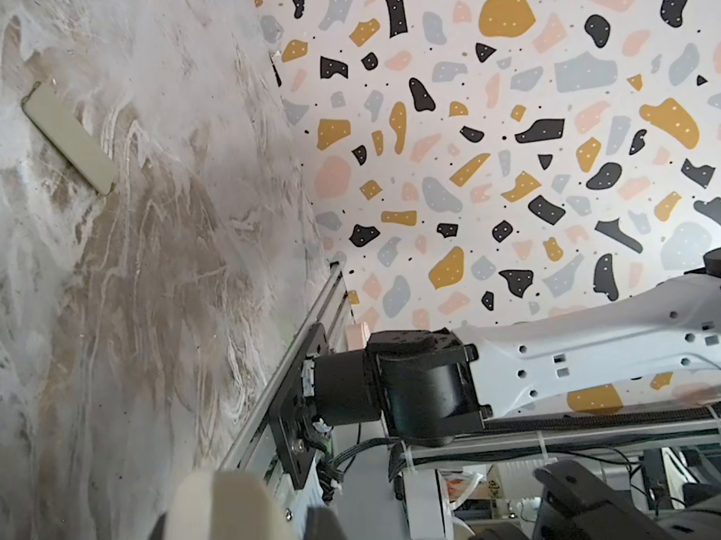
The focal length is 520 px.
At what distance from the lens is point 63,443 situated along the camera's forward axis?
0.635 ft

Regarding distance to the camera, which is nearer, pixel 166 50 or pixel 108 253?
pixel 108 253

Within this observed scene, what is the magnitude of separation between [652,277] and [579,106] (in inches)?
9.27

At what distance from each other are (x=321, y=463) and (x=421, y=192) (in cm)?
41.4

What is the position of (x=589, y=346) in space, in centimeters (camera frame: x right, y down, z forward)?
(16.9, 5.5, 45.9)

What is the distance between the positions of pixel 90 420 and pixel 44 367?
34 millimetres

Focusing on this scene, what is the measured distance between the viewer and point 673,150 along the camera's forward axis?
2.493 ft

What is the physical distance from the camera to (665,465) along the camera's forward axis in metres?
0.792

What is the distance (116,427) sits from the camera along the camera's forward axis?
229 mm

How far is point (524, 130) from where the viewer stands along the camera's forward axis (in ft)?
2.483

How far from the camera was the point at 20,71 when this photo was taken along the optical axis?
0.207m

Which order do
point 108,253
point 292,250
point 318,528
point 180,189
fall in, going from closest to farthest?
point 318,528 < point 108,253 < point 180,189 < point 292,250

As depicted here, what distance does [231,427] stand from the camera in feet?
1.132

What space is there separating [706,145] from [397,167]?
36.9 centimetres

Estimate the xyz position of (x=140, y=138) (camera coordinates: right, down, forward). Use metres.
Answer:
(-0.139, -0.077, 0.301)

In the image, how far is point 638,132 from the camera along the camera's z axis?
0.755 metres

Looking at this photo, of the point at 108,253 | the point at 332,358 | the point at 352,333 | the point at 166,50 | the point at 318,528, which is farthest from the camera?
the point at 352,333

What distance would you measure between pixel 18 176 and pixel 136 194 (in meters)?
0.090

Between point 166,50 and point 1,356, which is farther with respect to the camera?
point 166,50

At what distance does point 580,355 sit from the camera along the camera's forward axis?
46.0 centimetres

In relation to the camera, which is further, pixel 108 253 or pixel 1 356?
pixel 108 253

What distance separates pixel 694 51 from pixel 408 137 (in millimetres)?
340

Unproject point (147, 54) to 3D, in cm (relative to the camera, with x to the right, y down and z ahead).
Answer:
(-14.9, -14.1, 33.2)
